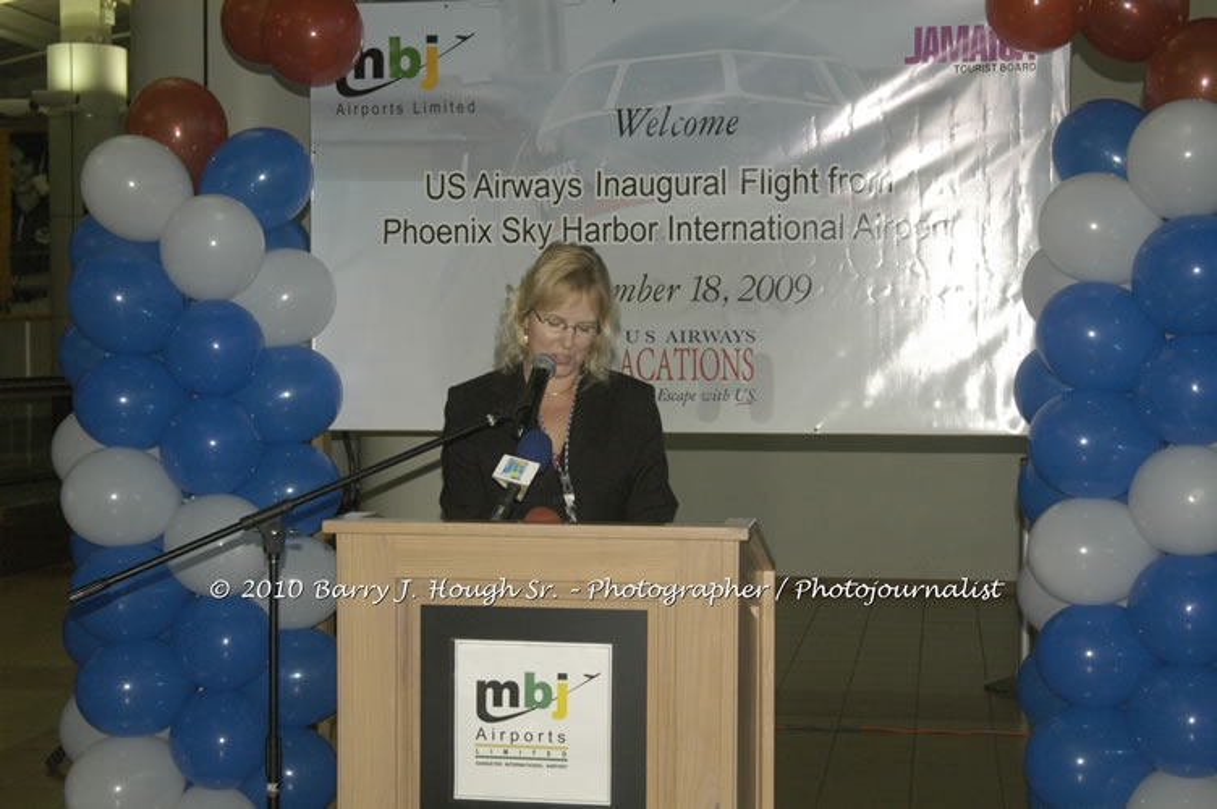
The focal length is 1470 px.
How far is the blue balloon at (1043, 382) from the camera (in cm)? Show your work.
Edges: (1024, 420), (1065, 384)
Physical size ~ 14.7 cm
Apparent size = sqrt((1065 - 1024)**2 + (420 - 384)**2) = 55 px
Distance = focal length * physical size / apparent size = 1470 * 14.7 / 55 = 392.9 cm
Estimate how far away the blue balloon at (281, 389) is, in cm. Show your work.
Edges: (233, 396), (342, 396)
Physical size ~ 30.2 cm
Apparent size = 342 - 233 = 109 px
Distance = focal length * physical size / apparent size = 1470 * 30.2 / 109 = 407.3 cm
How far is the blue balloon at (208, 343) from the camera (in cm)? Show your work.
Edges: (165, 349), (263, 348)
Physical size ~ 26.2 cm
Apparent size = sqrt((263 - 165)**2 + (349 - 348)**2) = 98 px
Distance = focal length * physical size / apparent size = 1470 * 26.2 / 98 = 393.0 cm
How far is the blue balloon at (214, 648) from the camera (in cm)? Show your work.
Edges: (172, 642), (267, 642)
Physical size ~ 25.5 cm
Apparent size = 267 - 172 = 95 px
Distance = focal length * physical size / apparent size = 1470 * 25.5 / 95 = 394.6 cm
